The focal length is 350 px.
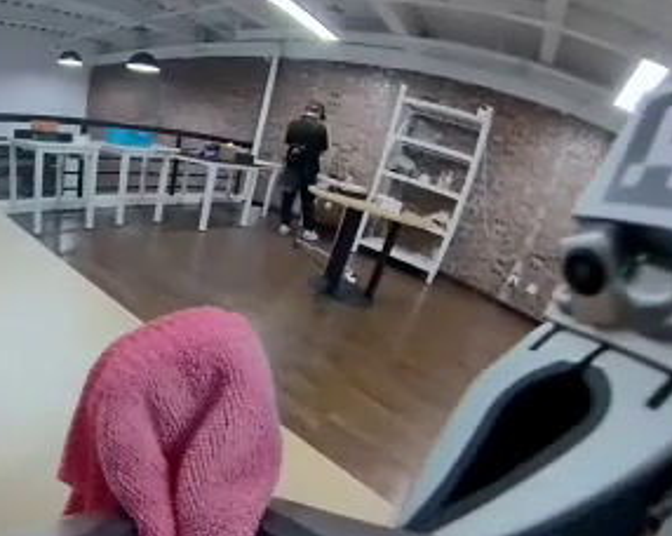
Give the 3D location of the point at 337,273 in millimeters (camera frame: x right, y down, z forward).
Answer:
(11, 45, 2936)

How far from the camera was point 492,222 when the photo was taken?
4163mm

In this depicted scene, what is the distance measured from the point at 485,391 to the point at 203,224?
3.533 m

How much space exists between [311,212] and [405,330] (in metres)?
1.807

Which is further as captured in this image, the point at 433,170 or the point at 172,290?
the point at 433,170

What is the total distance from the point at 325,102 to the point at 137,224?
2.913 metres

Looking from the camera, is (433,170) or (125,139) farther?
(433,170)

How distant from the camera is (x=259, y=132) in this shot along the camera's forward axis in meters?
4.915

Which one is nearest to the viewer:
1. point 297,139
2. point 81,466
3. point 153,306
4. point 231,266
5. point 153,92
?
point 81,466

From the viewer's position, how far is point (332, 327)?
231.6 centimetres

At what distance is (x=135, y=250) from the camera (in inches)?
95.88

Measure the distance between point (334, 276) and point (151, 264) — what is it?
56.36 inches

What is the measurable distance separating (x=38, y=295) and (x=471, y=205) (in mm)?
4381

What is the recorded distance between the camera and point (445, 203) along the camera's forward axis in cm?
423.4

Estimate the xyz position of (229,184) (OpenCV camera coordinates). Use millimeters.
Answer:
(-1330, -1128, 4544)

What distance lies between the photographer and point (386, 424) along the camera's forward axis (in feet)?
5.283

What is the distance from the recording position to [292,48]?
4634 millimetres

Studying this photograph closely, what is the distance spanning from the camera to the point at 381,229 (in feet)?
14.463

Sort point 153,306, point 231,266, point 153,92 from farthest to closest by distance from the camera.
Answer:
point 153,92
point 231,266
point 153,306

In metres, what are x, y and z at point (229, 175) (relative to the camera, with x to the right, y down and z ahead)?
(-1.330, -1.259, 4.560)

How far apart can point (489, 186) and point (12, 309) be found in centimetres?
445.3

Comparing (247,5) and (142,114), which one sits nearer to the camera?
(247,5)

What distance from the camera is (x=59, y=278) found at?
1.212ft
